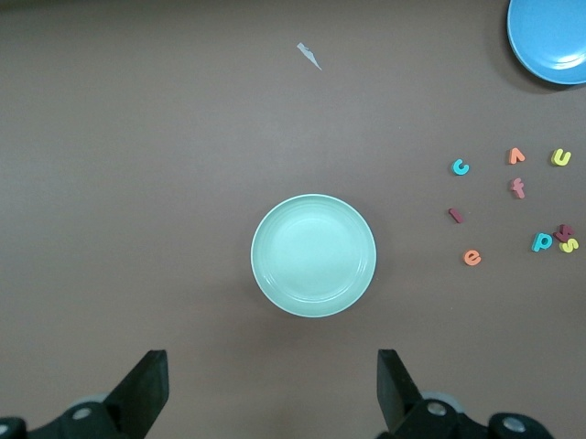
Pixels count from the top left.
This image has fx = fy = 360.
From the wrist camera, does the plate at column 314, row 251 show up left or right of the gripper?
right
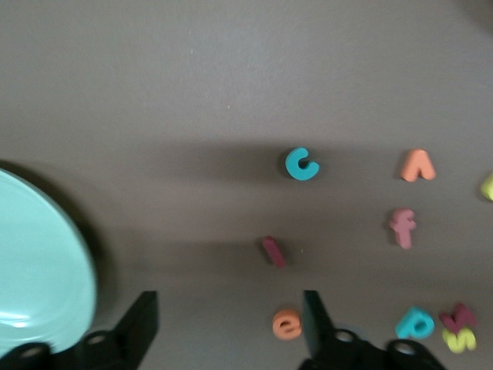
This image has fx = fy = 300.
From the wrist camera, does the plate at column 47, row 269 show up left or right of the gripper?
left
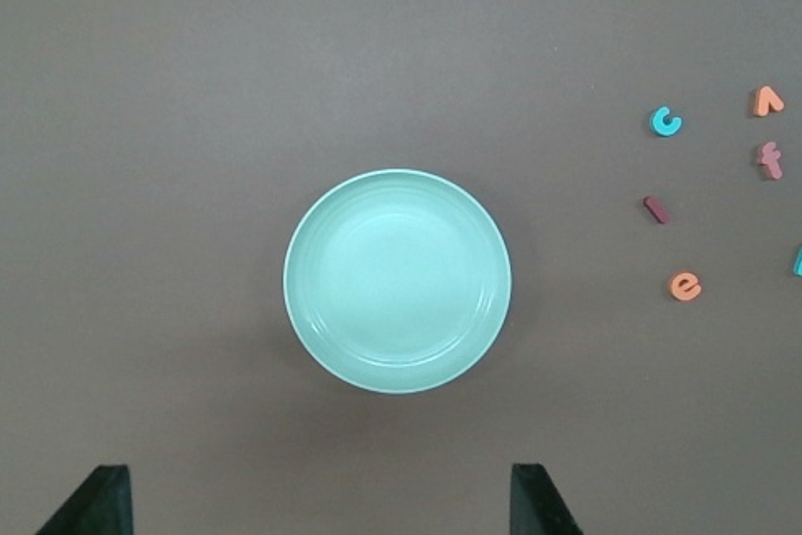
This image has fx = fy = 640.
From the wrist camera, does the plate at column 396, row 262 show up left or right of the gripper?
right
